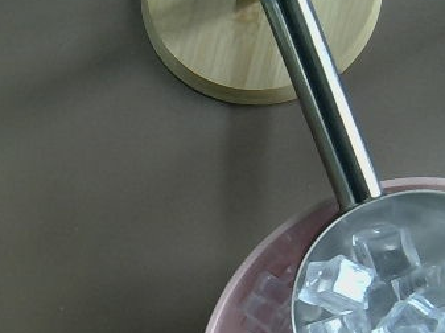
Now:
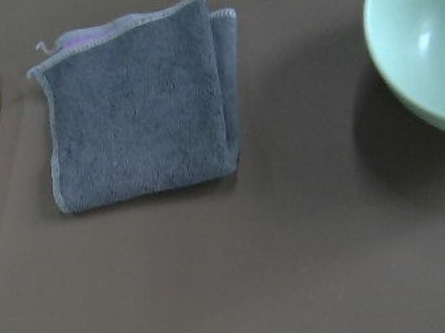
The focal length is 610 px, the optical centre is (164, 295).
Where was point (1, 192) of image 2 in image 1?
out of view
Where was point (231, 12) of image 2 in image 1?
out of view
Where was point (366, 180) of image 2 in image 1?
out of view
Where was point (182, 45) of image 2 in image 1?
out of view
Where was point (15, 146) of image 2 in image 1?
out of view
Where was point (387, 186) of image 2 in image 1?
out of view
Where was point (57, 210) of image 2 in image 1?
out of view
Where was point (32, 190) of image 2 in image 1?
out of view
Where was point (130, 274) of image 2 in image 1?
out of view
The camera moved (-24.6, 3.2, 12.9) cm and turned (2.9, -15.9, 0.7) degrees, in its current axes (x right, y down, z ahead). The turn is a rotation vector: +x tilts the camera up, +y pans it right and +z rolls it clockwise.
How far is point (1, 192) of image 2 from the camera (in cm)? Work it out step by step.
In image 1: out of view, so can't triangulate
Depth ≈ 43.5 cm
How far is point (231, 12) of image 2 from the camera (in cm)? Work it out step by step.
In image 1: out of view, so can't triangulate
Depth ≈ 38.3 cm
